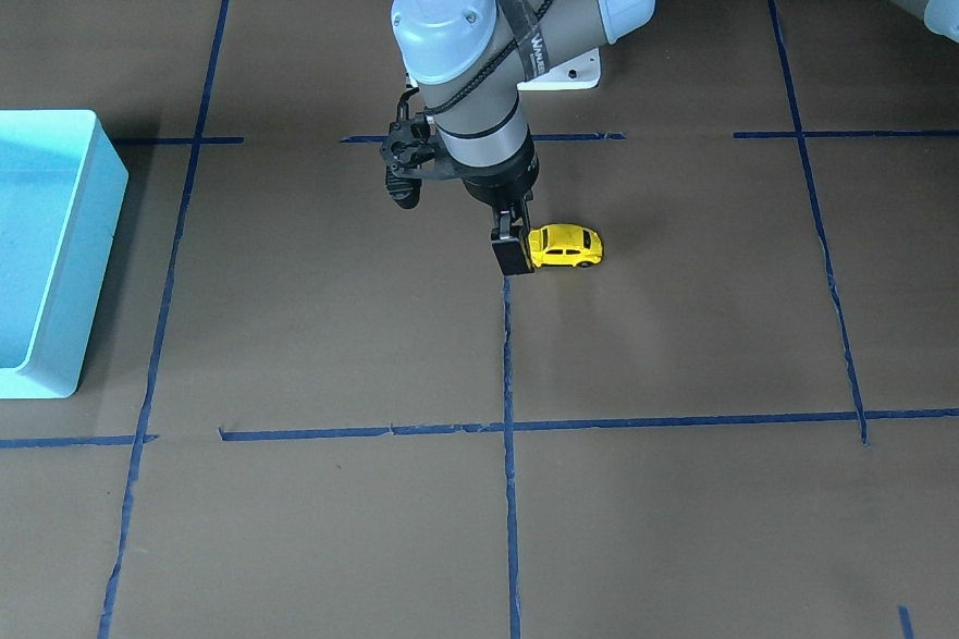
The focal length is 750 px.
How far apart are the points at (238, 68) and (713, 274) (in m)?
0.694
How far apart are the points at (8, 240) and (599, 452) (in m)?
0.741
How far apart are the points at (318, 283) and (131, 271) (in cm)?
22.1
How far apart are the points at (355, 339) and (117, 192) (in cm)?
34.6
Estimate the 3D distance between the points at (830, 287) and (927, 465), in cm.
23.4
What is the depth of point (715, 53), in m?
1.071
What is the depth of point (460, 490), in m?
0.807
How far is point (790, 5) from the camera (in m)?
1.118
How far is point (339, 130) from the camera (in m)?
0.986
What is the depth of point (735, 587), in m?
0.776
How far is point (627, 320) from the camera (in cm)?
89.0
